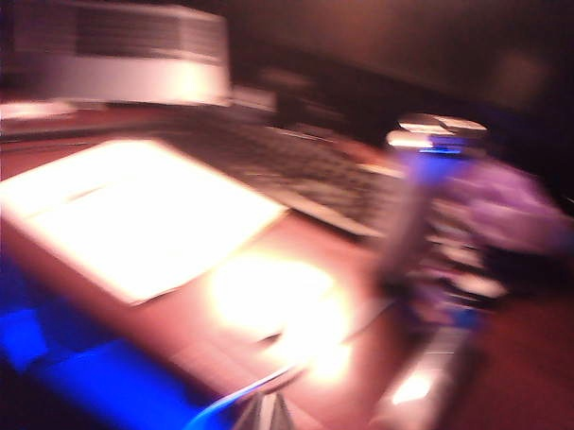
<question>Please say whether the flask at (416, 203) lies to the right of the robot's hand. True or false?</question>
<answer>True.</answer>
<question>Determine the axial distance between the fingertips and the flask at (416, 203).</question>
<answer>About 351 mm along the axis.</answer>
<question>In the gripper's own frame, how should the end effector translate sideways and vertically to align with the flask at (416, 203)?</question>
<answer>You'd move 119 mm right and 121 mm down.</answer>
